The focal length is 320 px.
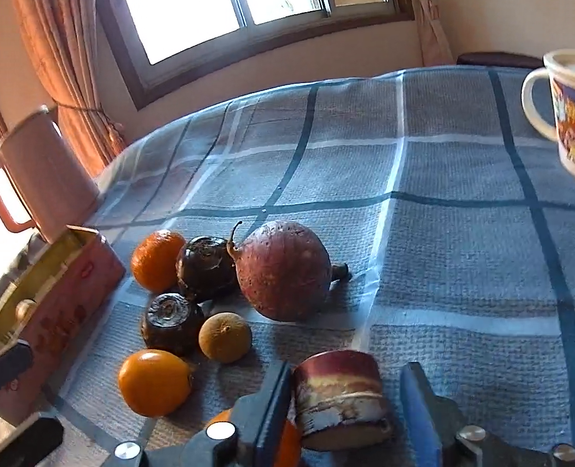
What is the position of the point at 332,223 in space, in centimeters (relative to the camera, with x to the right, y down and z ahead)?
(3.1, -0.7, 22.1)

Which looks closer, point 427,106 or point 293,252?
point 293,252

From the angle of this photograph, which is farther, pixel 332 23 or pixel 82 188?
pixel 332 23

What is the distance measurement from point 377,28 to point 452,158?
1.872 meters

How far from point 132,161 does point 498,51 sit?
232.9 cm

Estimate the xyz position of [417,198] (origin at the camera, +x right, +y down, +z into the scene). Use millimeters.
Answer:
(88, -26, 208)

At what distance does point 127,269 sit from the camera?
281 mm

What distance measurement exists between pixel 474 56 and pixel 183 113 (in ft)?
5.319

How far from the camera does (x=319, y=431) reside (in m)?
0.087

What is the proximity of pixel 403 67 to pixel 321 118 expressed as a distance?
1.924 meters

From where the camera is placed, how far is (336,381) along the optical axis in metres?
0.097

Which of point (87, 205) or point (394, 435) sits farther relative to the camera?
point (87, 205)

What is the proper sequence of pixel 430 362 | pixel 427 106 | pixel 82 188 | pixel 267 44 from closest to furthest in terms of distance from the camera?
pixel 430 362
pixel 427 106
pixel 82 188
pixel 267 44

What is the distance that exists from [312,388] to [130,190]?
46.3 centimetres

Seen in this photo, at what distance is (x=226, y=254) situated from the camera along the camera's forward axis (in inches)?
7.80

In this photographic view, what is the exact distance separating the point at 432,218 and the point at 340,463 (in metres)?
0.153

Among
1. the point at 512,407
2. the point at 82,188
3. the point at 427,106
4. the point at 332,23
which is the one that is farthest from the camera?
the point at 332,23

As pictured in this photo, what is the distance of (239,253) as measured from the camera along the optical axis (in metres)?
0.155

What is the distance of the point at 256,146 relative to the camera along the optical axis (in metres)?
0.364

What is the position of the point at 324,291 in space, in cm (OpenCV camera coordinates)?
(1.7, 2.7, 14.8)

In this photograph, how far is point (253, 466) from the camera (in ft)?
0.205

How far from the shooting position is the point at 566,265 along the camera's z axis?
0.127 m

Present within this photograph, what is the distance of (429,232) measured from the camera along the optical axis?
0.181m
